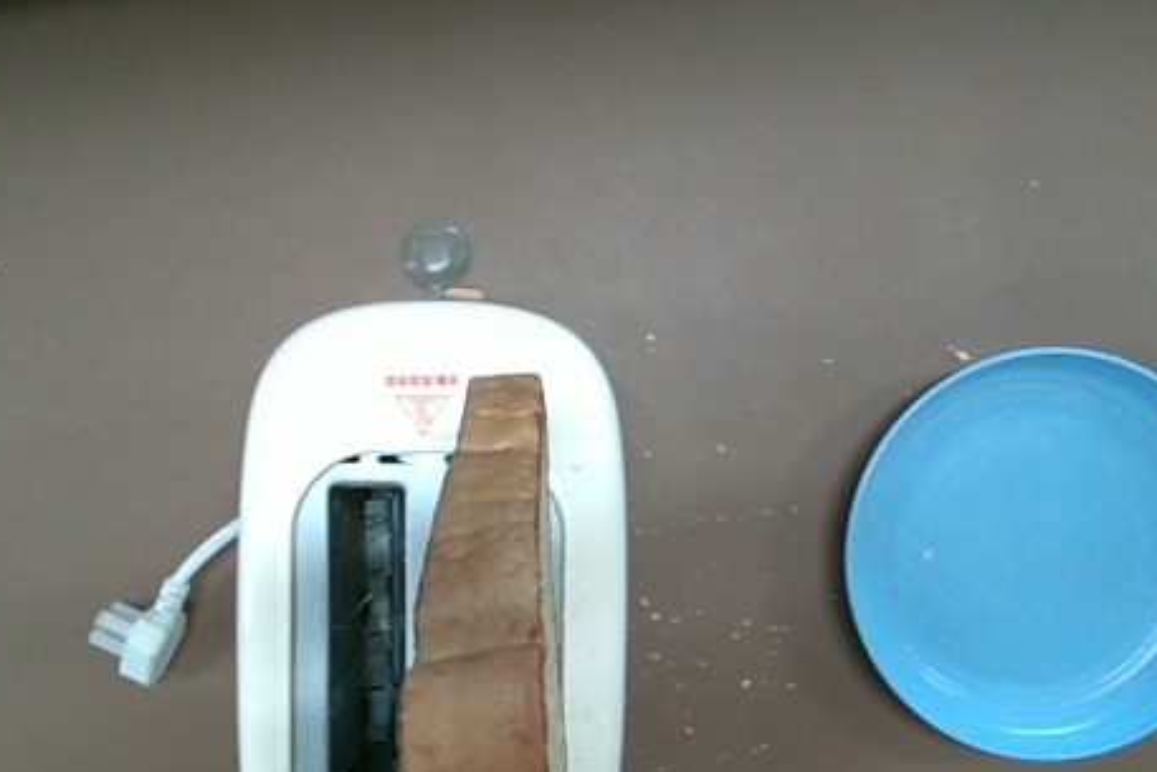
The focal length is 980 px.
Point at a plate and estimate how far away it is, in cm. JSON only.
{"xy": [1054, 540], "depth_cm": 48.2}
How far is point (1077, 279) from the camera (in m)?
0.49
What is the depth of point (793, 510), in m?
0.48
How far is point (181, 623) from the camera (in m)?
0.47
